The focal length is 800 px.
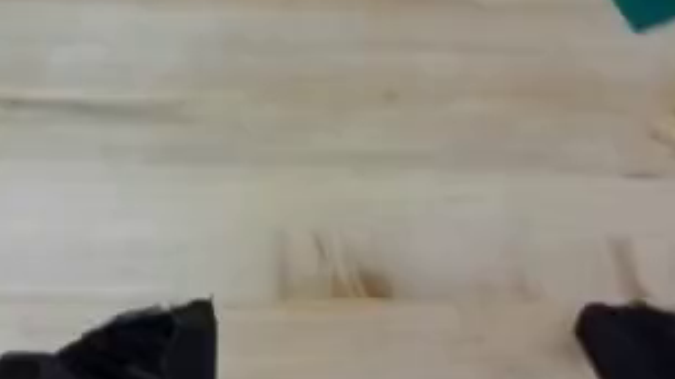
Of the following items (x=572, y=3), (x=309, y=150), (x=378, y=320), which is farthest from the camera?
(x=572, y=3)

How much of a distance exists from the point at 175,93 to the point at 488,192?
0.220 meters

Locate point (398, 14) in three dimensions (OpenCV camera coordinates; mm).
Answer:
(41, -124, 600)

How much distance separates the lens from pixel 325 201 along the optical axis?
1.745 ft

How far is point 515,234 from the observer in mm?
547

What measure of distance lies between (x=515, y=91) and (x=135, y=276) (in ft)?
0.958

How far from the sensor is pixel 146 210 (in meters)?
0.507

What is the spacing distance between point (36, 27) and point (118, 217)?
153mm

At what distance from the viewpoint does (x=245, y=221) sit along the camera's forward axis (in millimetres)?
516

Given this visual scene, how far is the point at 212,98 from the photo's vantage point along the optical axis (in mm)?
547

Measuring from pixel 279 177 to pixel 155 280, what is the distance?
0.353ft

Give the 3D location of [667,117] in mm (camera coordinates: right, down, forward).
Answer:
(224, -47, 603)

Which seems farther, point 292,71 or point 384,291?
point 292,71

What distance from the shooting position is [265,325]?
0.492 metres

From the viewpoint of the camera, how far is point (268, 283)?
503mm

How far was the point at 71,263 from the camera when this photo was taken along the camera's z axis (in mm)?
484

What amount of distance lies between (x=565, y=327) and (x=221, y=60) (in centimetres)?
28.6

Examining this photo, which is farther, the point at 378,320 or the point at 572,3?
the point at 572,3

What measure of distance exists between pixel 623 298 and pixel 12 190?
39.8 cm

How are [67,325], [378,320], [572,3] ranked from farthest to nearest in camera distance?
[572,3] → [378,320] → [67,325]

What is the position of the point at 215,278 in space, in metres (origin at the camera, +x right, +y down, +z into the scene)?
(-0.077, 0.056, 0.498)

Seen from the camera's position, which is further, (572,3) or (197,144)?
(572,3)

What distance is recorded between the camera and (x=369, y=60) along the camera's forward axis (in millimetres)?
580
